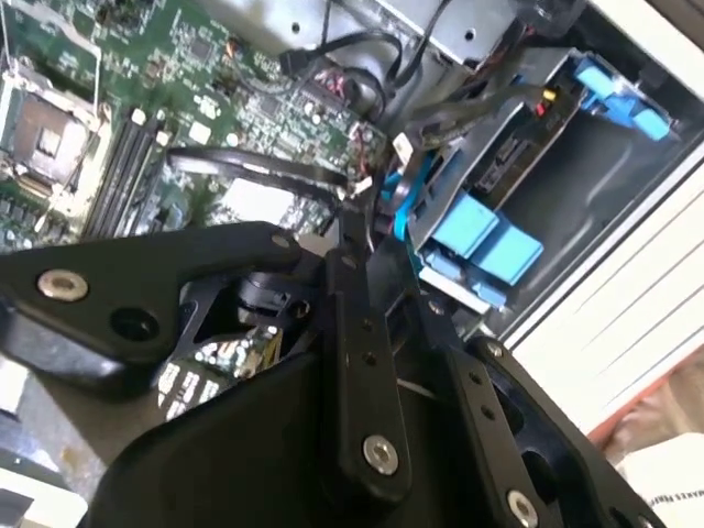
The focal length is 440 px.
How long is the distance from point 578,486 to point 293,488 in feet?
0.185

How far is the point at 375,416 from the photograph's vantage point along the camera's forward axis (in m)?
0.070

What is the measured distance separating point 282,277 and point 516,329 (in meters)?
0.162

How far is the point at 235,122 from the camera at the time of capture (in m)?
0.322

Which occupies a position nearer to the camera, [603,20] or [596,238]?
[603,20]

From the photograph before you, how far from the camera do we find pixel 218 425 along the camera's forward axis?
2.53 inches

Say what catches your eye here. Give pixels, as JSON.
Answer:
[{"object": "blue wire", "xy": [400, 226]}, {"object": "flat black wire", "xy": [252, 167]}]

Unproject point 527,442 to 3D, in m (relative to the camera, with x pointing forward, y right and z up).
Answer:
(0.097, 0.040, -0.040)

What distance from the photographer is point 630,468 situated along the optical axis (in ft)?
1.919

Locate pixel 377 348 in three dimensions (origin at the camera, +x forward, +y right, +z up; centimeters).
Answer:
(8.7, 0.5, -1.7)

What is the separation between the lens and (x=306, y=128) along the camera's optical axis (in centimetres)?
32.3

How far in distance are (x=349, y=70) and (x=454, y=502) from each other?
285 mm

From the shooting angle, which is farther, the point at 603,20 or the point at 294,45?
the point at 294,45

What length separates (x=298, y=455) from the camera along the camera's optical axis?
6.6cm

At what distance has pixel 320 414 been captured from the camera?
7.5 centimetres

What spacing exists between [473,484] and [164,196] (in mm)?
338

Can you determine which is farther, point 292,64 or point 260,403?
point 292,64

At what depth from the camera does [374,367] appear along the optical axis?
0.081 metres
